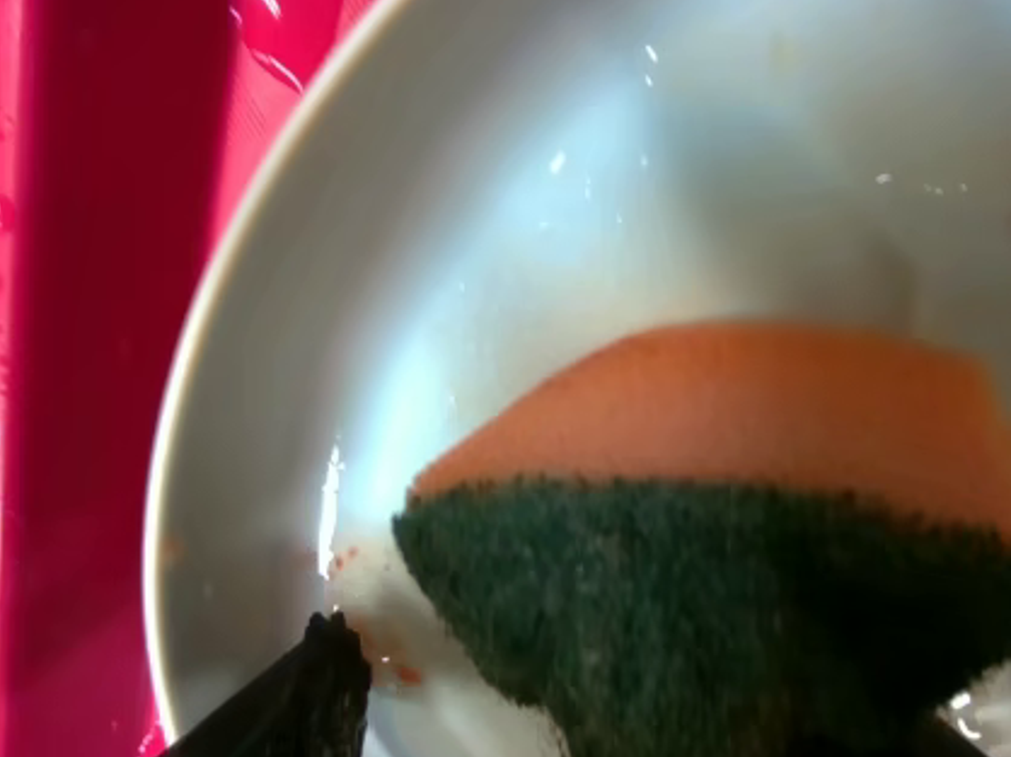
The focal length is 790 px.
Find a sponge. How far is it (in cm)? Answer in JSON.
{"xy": [717, 545], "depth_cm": 7.8}
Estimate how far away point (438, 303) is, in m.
0.082
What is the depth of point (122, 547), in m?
0.092
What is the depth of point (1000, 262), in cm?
8.2
